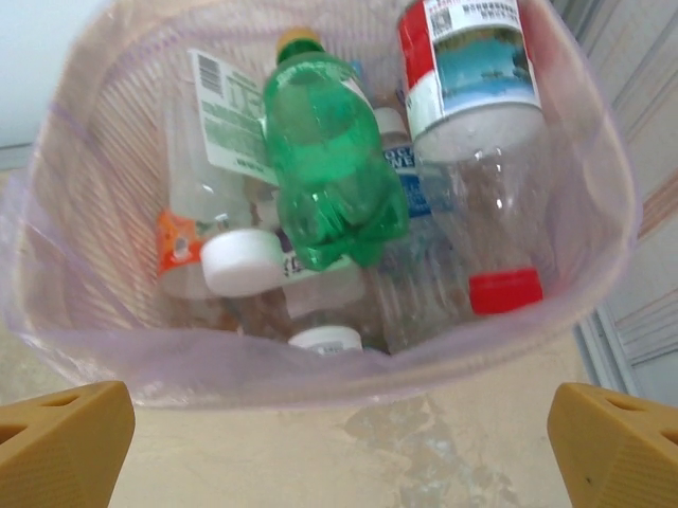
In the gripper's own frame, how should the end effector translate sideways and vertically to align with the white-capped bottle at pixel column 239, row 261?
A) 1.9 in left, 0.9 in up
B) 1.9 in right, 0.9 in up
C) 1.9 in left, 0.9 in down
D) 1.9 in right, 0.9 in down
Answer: C
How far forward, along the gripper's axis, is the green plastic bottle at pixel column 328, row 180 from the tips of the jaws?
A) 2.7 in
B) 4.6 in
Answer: B
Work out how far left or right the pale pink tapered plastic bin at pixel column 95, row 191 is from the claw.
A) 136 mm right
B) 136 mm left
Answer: B
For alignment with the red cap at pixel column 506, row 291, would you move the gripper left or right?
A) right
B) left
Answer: A
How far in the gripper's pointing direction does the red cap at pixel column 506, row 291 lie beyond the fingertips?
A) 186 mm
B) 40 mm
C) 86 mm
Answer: C
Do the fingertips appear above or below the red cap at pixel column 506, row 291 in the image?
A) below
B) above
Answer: A
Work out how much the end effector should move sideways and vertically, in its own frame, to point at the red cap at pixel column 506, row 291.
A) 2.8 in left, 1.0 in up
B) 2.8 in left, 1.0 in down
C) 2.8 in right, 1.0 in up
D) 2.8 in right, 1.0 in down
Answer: D
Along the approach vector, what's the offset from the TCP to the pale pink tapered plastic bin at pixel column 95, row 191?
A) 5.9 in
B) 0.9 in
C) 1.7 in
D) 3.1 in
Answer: A
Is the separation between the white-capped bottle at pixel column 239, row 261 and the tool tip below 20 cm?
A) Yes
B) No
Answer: A
